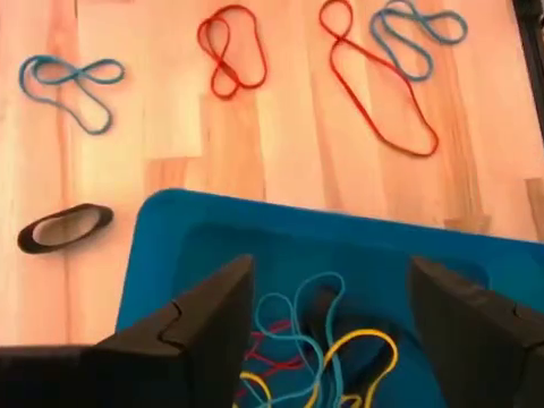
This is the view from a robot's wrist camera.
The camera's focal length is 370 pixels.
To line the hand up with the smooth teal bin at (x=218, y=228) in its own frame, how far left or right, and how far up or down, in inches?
2.7 left, then 1.9 down
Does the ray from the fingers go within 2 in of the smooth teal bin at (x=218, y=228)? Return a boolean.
False
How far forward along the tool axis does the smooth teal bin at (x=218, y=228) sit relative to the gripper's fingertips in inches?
5.7
